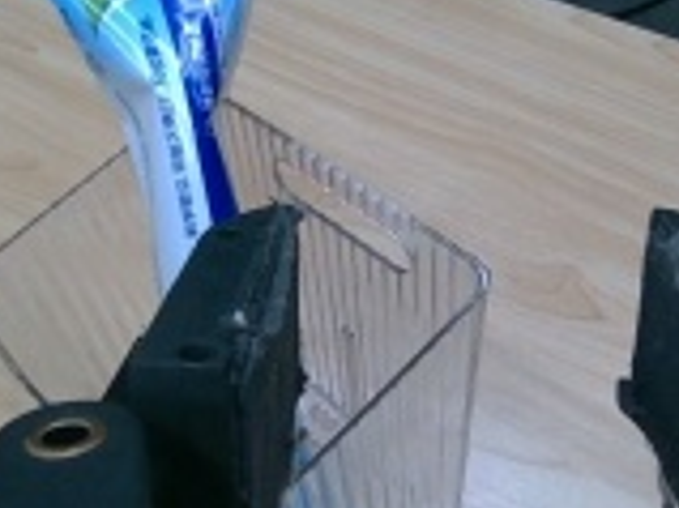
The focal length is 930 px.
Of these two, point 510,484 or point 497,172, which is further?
point 497,172

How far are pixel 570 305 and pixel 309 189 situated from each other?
0.448 ft

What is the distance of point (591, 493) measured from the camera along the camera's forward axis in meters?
0.296

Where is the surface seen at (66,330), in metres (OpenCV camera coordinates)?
(-0.078, 0.022, 0.271)

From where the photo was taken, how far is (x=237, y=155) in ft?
0.882

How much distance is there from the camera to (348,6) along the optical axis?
1.621ft

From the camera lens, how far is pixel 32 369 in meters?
0.263

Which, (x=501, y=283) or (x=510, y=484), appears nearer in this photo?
(x=510, y=484)

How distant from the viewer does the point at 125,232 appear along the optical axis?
0.891 ft

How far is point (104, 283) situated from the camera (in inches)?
10.82

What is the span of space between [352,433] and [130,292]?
11.4 centimetres

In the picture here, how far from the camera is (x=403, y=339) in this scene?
25.8 centimetres

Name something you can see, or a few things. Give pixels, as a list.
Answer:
- clear plastic box [382,382]

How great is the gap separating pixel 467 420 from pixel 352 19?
292 mm

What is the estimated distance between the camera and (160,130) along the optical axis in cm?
23.0

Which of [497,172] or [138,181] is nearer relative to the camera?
[138,181]

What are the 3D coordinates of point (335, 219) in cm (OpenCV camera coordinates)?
(-0.1, -0.9, 25.8)
